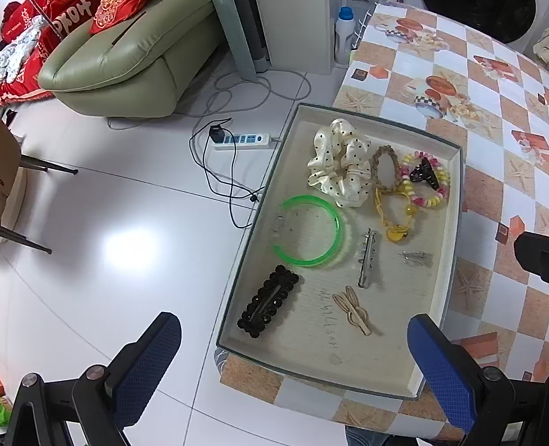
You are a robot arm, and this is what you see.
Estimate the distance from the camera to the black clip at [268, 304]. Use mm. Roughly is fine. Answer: 270
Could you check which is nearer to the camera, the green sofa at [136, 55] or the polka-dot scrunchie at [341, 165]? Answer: polka-dot scrunchie
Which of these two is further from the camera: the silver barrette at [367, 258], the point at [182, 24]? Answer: point at [182, 24]
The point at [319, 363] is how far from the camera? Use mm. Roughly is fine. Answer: 251
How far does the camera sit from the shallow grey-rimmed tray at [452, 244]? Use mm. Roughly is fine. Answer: 242
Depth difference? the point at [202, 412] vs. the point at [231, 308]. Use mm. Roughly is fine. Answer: 493
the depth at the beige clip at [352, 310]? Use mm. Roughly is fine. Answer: 259
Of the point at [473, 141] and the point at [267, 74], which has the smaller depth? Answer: point at [473, 141]
